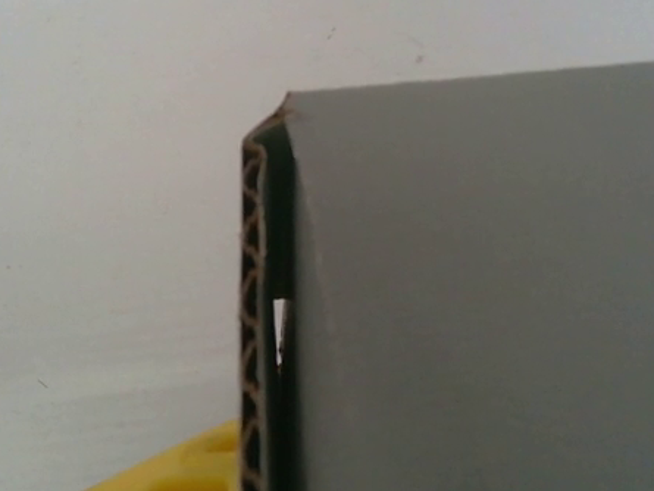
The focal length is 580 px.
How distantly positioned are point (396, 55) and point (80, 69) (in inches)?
5.06

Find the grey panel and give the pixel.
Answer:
[518, 350]

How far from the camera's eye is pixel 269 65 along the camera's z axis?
0.23m

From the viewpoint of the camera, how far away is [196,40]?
0.23 metres

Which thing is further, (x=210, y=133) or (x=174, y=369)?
(x=210, y=133)

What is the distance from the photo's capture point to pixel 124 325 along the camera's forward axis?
0.646 ft

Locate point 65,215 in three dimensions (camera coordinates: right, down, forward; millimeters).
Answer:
(-95, -11, 204)

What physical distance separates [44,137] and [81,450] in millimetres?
114

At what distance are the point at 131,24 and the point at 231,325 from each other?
13.0 cm

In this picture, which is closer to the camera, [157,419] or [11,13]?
[157,419]

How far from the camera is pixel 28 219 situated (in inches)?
7.92

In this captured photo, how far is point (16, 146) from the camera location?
20.8cm

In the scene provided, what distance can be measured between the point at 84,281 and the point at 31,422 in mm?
49

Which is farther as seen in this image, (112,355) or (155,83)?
(155,83)

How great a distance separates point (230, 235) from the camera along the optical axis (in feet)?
0.69

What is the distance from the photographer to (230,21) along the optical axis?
0.23 meters

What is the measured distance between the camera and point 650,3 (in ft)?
0.88

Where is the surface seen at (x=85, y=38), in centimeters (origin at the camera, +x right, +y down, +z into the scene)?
(-9.7, -8.3, 22.3)
